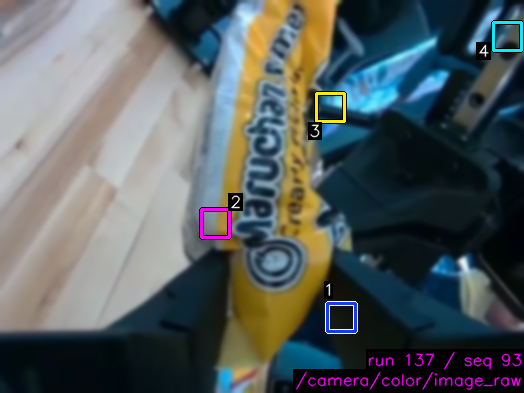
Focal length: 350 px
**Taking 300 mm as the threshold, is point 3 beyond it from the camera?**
Yes.

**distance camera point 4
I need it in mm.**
150 mm.

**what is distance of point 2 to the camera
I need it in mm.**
93 mm.

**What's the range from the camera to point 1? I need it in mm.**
88 mm.

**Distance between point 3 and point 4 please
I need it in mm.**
521 mm.

